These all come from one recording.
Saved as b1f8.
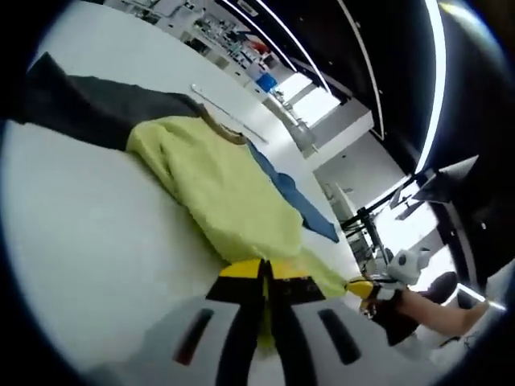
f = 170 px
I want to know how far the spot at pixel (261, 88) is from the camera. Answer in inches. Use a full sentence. Seen from the camera, the spot at pixel (261, 88) lies at a depth of 90.5 inches.
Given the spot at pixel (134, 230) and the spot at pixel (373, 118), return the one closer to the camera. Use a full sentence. In the comparison between the spot at pixel (134, 230) and the spot at pixel (373, 118), the closer to the camera is the spot at pixel (134, 230).
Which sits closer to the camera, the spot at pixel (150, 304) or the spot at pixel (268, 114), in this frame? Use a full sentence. Between the spot at pixel (150, 304) and the spot at pixel (268, 114), the one closer to the camera is the spot at pixel (150, 304).
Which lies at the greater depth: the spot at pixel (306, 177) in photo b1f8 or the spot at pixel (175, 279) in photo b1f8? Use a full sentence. Given the spot at pixel (306, 177) in photo b1f8 and the spot at pixel (175, 279) in photo b1f8, the farther one from the lens is the spot at pixel (306, 177) in photo b1f8.
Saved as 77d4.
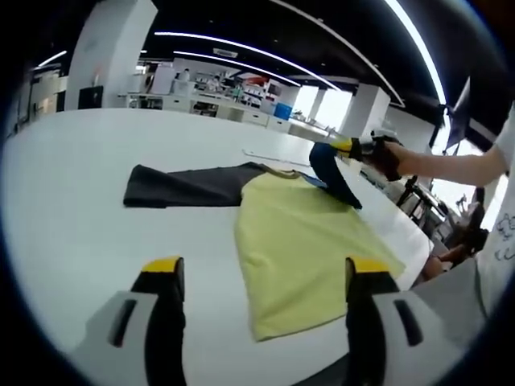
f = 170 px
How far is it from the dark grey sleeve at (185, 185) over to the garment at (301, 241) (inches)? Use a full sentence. The segment joining the dark grey sleeve at (185, 185) and the garment at (301, 241) has a length of 9.4 inches.
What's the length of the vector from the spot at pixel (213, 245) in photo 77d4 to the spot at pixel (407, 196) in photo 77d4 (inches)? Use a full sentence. A straight line from the spot at pixel (213, 245) in photo 77d4 to the spot at pixel (407, 196) in photo 77d4 would be 45.1 inches long.
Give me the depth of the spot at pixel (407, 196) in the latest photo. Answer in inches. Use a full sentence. The depth of the spot at pixel (407, 196) in the latest photo is 31.3 inches.
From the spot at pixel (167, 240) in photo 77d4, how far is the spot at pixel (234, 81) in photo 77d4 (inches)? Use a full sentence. Going straight from the spot at pixel (167, 240) in photo 77d4 to the spot at pixel (234, 81) in photo 77d4 covers 265.1 inches.
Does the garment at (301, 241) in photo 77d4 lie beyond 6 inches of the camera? yes
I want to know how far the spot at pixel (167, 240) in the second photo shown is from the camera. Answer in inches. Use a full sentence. Along the camera's viewing axis, the spot at pixel (167, 240) in the second photo shown is 7.9 inches out.
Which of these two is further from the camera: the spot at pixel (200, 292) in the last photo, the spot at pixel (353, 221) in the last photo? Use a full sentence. Between the spot at pixel (353, 221) in the last photo and the spot at pixel (200, 292) in the last photo, the one that lies farther from the camera is the spot at pixel (353, 221) in the last photo.
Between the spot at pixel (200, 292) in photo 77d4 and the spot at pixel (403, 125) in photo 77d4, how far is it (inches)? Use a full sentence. The spot at pixel (403, 125) in photo 77d4 and the spot at pixel (200, 292) in photo 77d4 sit about 218.1 inches from each other.
